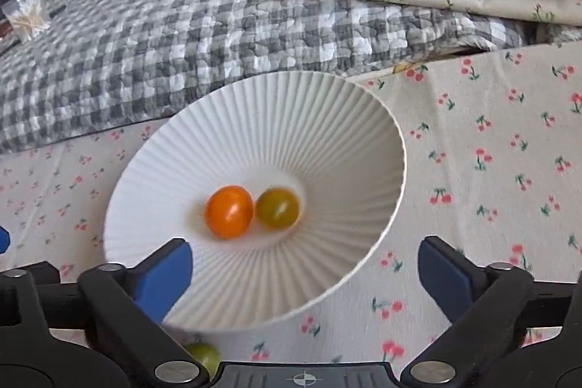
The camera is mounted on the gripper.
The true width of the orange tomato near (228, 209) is 37 mm.
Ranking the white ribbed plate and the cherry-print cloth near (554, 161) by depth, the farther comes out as the white ribbed plate.
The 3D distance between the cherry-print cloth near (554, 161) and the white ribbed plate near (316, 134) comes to 171 mm.
